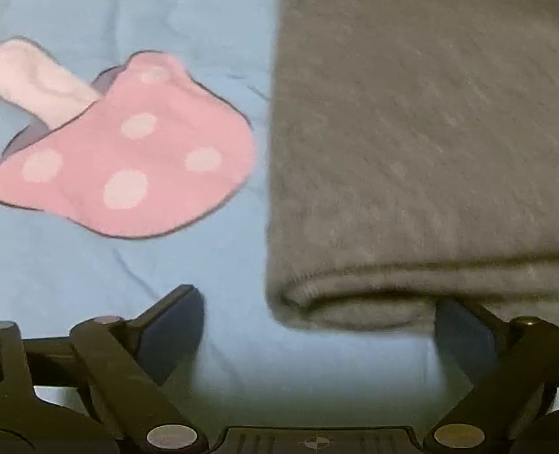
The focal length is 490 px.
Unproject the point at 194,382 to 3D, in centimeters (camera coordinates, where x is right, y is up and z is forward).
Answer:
(-2.7, -4.8, 14.5)

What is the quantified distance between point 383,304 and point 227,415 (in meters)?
0.059

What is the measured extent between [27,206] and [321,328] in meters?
0.116

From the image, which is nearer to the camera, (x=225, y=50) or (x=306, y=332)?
(x=306, y=332)

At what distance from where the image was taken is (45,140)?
184mm

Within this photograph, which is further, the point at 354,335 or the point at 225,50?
the point at 225,50

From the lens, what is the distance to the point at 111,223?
170 millimetres

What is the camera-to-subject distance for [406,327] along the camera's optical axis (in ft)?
0.520

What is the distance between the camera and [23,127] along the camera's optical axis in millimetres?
187

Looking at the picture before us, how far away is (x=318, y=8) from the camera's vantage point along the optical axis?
20.2 centimetres

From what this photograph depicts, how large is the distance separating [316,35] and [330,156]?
0.066 metres

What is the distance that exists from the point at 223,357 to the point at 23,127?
12.9 centimetres

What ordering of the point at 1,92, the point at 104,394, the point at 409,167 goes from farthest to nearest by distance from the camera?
the point at 1,92
the point at 409,167
the point at 104,394

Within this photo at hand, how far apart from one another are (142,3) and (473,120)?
0.185 m

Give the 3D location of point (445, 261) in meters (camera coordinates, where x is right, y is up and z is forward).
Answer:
(0.045, -0.010, 0.130)

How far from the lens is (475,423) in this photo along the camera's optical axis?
2.61 inches

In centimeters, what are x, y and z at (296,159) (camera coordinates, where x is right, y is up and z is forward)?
(0.5, 2.2, 16.0)

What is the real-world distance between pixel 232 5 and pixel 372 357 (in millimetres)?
193

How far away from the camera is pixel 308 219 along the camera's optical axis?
140mm

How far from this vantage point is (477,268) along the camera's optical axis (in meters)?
0.136

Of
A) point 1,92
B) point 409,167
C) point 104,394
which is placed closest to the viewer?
point 104,394

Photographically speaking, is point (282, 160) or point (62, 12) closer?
point (282, 160)

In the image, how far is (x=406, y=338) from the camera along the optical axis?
158mm
